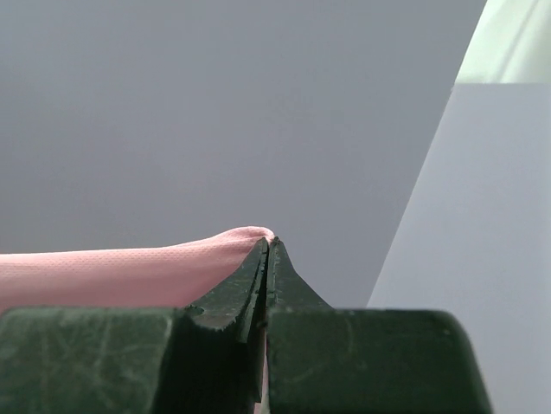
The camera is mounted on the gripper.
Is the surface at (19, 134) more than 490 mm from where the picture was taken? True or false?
true
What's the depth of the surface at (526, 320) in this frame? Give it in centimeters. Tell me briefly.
The surface at (526, 320) appears at a camera distance of 40 cm.
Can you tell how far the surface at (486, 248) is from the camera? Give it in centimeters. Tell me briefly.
The surface at (486, 248) appears at a camera distance of 49 cm.
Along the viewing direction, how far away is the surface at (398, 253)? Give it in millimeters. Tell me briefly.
The surface at (398, 253) sits 751 mm from the camera.
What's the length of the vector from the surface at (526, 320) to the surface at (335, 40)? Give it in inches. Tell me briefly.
The real-world distance between the surface at (526, 320) and the surface at (335, 40) is approximately 21 in.
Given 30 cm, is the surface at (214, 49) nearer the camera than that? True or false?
false
